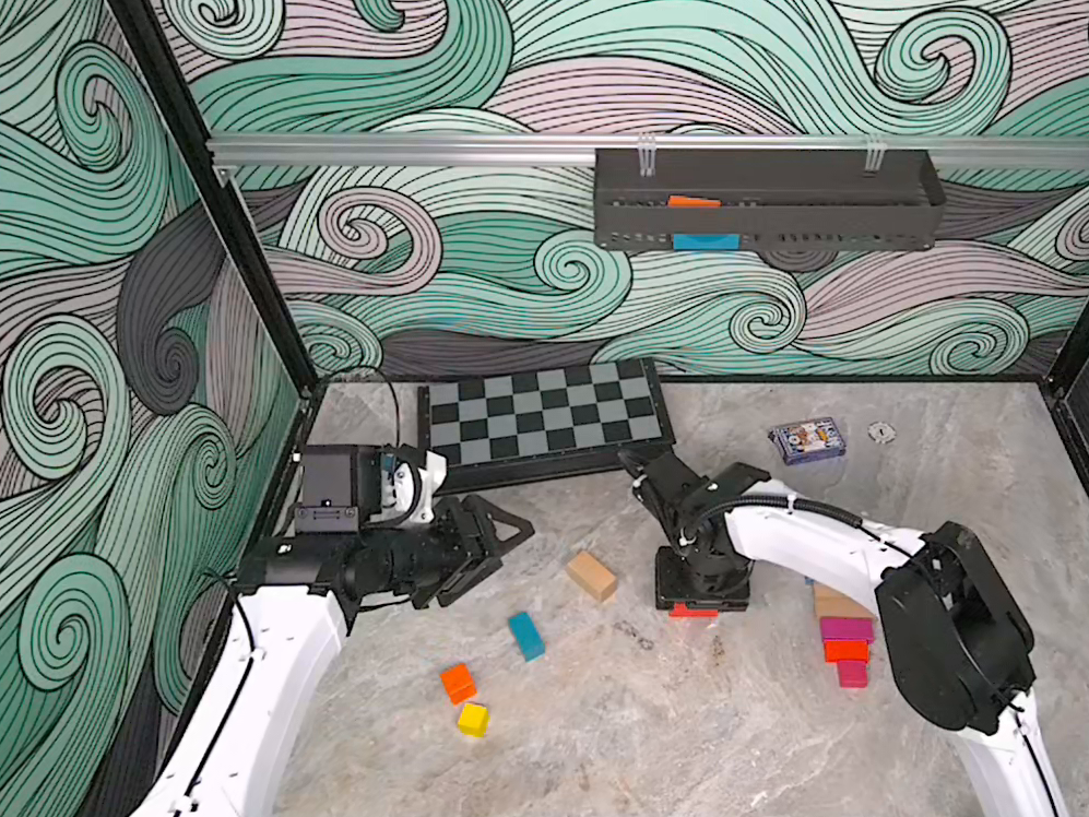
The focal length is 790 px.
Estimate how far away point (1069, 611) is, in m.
0.988
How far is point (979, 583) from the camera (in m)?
0.580
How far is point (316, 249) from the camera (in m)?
1.101
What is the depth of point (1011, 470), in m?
1.130
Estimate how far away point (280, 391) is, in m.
1.209
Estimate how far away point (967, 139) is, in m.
0.975
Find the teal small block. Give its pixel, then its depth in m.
(531, 642), 0.940 m
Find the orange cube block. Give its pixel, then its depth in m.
(458, 683), 0.896 m
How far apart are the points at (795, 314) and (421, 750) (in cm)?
78.6
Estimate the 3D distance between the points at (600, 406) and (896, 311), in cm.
46.8
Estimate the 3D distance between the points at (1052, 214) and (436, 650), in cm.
97.6
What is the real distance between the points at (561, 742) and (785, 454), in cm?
49.8
